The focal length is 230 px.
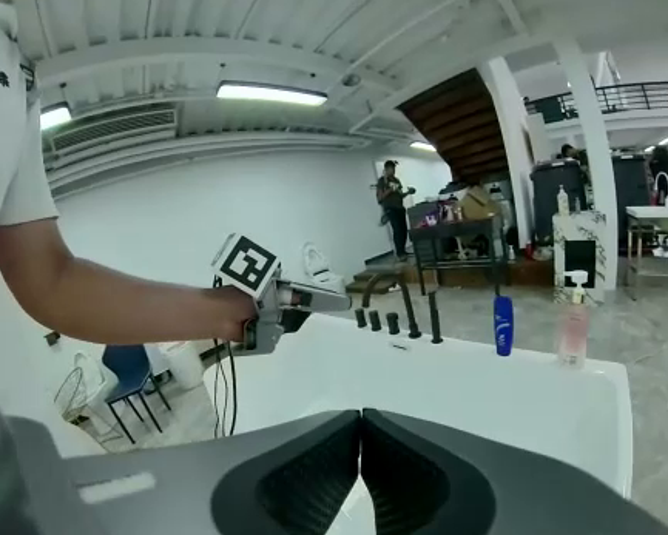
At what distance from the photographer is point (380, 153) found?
15.817 ft

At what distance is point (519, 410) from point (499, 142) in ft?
13.841

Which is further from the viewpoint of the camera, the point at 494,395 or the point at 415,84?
the point at 415,84

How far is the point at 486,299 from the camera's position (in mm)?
2139

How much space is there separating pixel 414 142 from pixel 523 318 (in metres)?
4.425

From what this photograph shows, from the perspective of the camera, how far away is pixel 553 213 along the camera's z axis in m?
1.898

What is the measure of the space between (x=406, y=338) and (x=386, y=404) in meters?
0.367

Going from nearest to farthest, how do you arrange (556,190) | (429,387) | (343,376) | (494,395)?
(494,395), (429,387), (343,376), (556,190)

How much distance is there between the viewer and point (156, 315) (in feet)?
0.820

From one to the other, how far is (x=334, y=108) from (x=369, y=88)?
0.627m

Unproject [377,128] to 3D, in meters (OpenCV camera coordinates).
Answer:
(0.693, -2.447, 3.798)

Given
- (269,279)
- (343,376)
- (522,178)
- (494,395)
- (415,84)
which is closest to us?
(269,279)

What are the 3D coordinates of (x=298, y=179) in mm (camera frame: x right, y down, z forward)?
(-587, -1427, 3754)

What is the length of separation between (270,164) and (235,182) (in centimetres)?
63.9

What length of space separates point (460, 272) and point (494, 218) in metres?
0.954

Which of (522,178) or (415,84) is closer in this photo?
(522,178)

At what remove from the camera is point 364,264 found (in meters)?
4.483

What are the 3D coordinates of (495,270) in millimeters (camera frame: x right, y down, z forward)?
(1602, -5, 1996)

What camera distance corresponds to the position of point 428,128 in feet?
11.446

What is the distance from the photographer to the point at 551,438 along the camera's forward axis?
0.378 metres

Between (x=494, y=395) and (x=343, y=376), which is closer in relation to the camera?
(x=494, y=395)

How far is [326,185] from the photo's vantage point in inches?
160.00

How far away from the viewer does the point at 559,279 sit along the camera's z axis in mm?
1521
